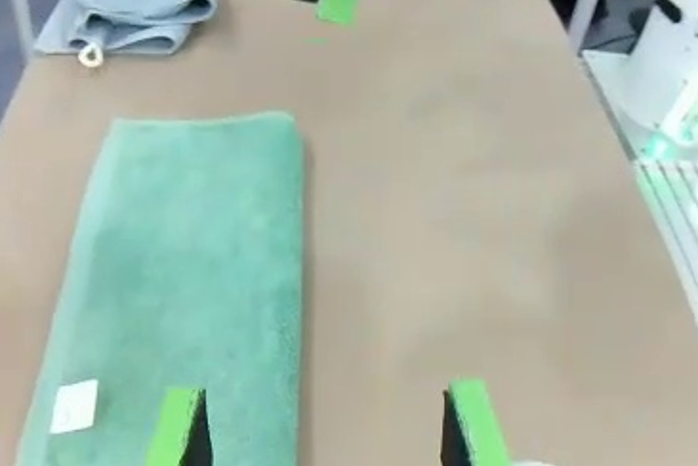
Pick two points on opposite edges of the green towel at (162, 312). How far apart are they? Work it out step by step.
Actual size ≈ 17.6 cm
Edges: (57, 307), (301, 320)
Size in the image = sqrt((301 - 57)^2 + (320 - 307)^2) = 244 px
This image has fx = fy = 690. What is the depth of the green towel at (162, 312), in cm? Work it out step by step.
Distance from the camera = focal length * actual size / size in the image = 690 * 17.6 / 244 = 49.8 cm
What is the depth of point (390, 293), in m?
0.503
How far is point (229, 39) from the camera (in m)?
0.707
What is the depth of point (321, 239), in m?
0.534
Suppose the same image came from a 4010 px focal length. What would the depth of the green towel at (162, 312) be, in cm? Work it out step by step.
Distance from the camera = focal length * actual size / size in the image = 4010 * 17.6 / 244 = 289.2 cm
